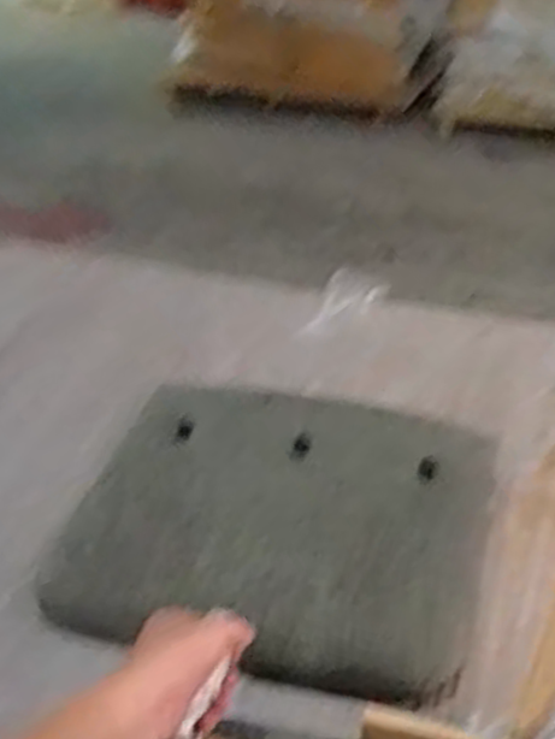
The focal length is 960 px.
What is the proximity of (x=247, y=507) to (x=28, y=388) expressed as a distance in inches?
19.14

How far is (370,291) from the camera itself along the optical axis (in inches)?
59.73

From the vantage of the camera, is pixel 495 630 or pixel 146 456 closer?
pixel 495 630

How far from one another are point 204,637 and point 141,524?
1.354ft

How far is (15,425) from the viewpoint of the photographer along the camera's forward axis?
136.4 cm

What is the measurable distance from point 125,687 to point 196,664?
0.052 meters

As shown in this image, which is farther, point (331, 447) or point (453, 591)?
point (331, 447)

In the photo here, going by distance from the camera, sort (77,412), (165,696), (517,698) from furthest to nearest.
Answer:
(77,412) → (517,698) → (165,696)

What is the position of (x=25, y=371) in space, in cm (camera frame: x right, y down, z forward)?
(-36.0, 0.3, 139.5)

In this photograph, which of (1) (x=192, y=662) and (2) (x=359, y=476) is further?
(2) (x=359, y=476)

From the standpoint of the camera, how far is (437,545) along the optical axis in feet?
3.305

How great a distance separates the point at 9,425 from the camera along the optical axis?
53.75 inches

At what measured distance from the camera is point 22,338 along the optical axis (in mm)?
1416

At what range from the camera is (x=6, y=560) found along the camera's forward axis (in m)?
1.087

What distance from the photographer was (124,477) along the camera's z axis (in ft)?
3.853

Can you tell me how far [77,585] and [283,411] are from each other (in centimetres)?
31.8

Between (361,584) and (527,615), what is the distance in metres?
0.175

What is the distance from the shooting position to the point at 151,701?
632 millimetres

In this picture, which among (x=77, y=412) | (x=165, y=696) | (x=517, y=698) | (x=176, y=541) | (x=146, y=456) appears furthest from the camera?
(x=77, y=412)

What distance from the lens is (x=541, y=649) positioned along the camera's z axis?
936mm

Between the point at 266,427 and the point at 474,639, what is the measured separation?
356 millimetres

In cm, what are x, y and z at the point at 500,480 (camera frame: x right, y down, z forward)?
(26.3, 13.2, 112.1)

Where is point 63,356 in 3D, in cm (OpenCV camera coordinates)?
(-30.6, -1.8, 138.8)
